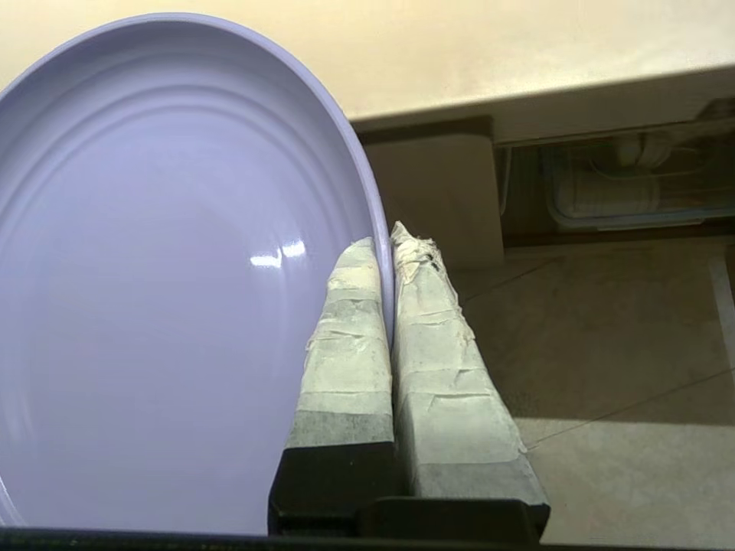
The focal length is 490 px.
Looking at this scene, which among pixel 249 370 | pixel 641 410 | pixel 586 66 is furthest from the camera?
pixel 641 410

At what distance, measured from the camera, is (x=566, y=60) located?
20.5 centimetres

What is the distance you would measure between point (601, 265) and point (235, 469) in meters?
0.923

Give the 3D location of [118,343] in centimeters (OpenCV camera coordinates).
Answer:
(-8.4, 2.3, 16.3)

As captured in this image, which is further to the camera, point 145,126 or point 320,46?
point 320,46

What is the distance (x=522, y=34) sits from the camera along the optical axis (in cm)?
21.1

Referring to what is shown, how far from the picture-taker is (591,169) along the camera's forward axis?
2.344 ft

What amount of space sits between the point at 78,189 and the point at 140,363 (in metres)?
0.068

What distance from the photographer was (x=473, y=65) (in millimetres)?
215

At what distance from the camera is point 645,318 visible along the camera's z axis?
0.905 m

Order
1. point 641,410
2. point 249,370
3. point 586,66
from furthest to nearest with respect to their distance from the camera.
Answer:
point 641,410, point 586,66, point 249,370

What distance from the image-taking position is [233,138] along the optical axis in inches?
6.21

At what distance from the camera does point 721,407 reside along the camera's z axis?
86.2cm

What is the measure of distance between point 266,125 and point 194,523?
122 mm

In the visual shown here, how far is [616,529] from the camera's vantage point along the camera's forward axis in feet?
2.953

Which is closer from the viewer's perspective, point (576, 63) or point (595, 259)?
point (576, 63)

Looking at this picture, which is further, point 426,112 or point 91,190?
point 426,112

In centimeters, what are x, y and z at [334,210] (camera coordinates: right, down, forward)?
(-0.9, -1.9, 14.2)

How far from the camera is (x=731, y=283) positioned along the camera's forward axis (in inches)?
33.35

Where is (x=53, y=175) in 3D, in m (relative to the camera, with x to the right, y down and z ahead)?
(-0.115, -0.037, 0.174)

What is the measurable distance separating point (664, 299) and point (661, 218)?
0.267 meters

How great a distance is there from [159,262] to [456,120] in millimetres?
149

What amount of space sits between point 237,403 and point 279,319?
29mm
